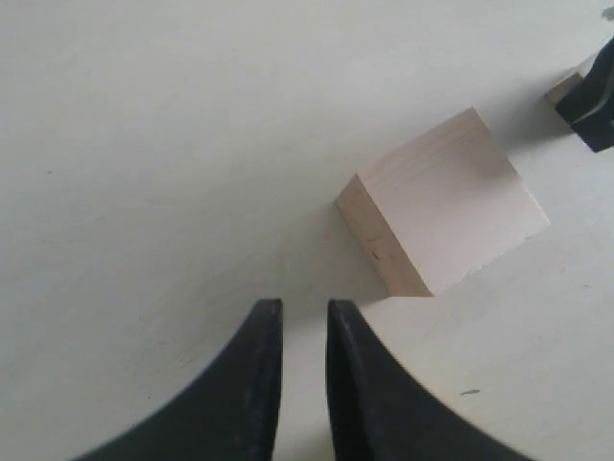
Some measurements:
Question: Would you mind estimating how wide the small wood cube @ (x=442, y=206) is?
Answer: Probably around 101 millimetres.

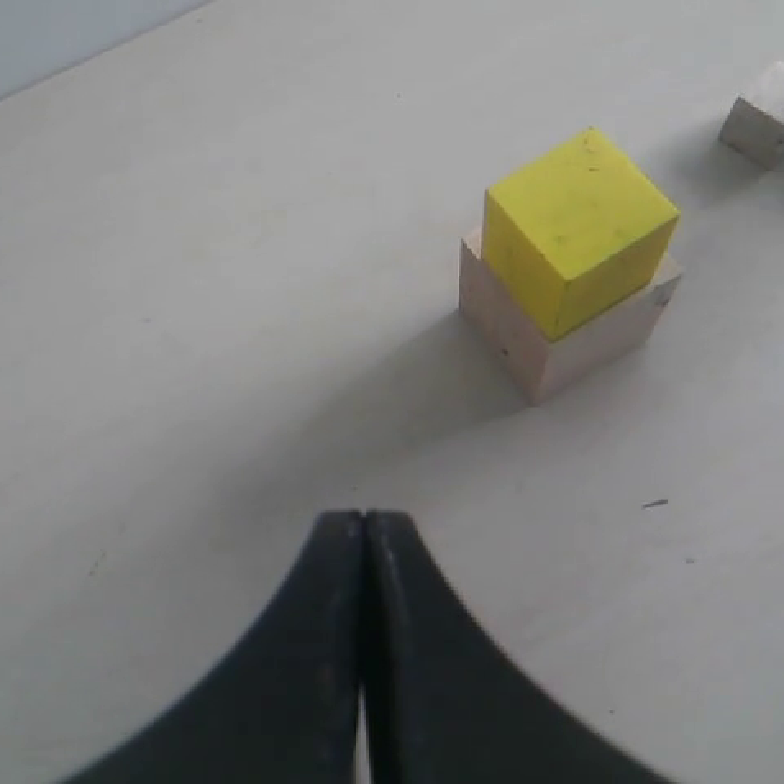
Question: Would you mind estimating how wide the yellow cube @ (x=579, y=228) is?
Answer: Probably around 81 millimetres.

